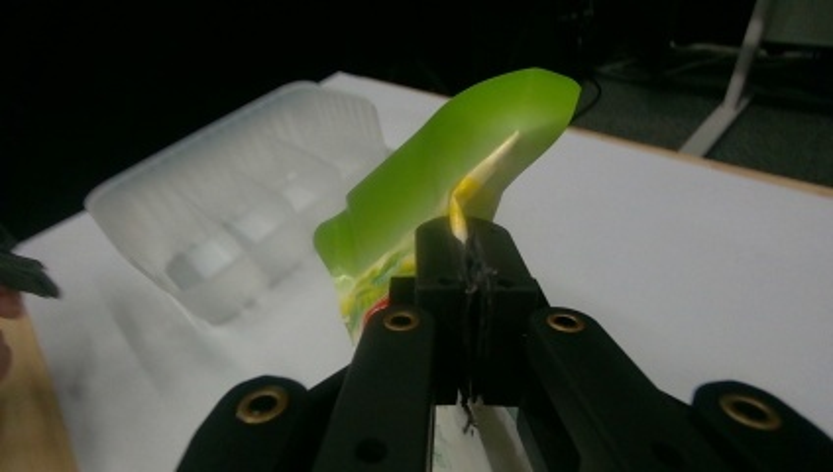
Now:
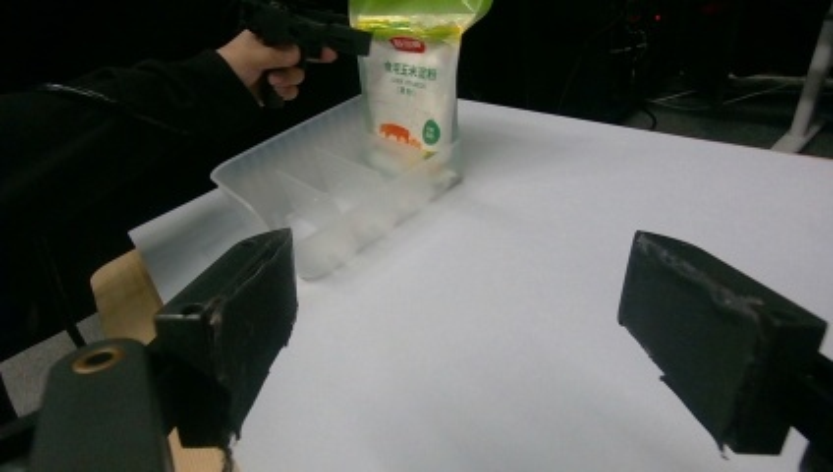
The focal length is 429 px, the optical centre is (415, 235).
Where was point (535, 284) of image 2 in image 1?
hidden
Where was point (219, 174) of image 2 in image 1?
[96, 204]
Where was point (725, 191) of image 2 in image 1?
[658, 214]
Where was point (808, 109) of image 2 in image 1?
[739, 83]
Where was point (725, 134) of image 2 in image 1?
[665, 106]
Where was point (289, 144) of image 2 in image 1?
[188, 156]
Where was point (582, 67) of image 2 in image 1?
[529, 35]
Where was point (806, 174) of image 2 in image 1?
[736, 195]
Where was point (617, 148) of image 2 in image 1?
[553, 156]
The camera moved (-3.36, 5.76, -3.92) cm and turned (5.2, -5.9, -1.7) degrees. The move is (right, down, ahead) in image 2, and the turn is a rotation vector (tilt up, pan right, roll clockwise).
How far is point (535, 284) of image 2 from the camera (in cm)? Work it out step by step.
Match in image 1: hidden, so can't triangulate
Depth ≈ 33.2 cm
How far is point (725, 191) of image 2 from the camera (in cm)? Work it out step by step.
Match in image 1: (658, 214)
Lens distortion: small
Corrected for the turn = (658, 214) rotated by (-5.2, 5.9, 1.7) degrees = (720, 261)
Shift in y = 261 − 191 = 70 px
Pixels from centre = 261 − 235 = 26 px
Depth = (focal length × move down − pixels from centre × move ahead) ÷ shift = (429 × 5.76 − 26 × (-3.92)) ÷ 70 = (2471.04 − (-101.92)) ÷ 70 = 2572.96 ÷ 70 = 36.8 cm
